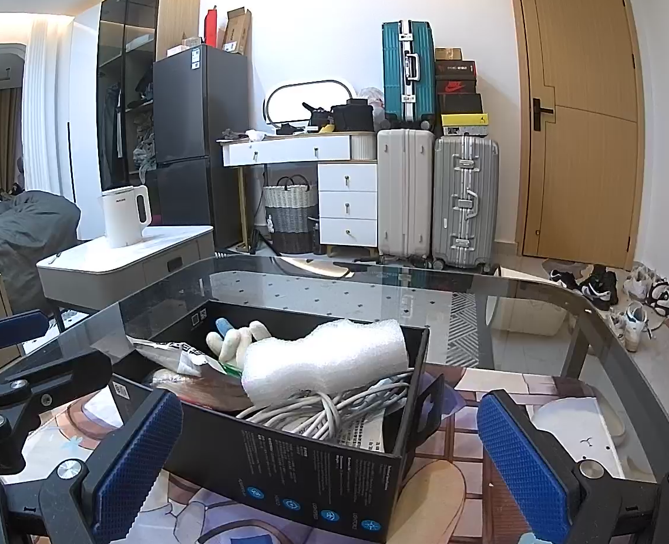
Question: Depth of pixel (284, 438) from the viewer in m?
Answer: 0.143 meters.

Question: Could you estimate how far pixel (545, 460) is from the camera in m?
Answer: 0.064 meters.

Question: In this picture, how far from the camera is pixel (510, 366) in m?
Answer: 0.335 meters.

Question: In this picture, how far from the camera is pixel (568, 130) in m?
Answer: 1.807 meters.

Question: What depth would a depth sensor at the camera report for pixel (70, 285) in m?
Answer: 1.011 meters.

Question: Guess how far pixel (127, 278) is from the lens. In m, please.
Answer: 0.999 meters.

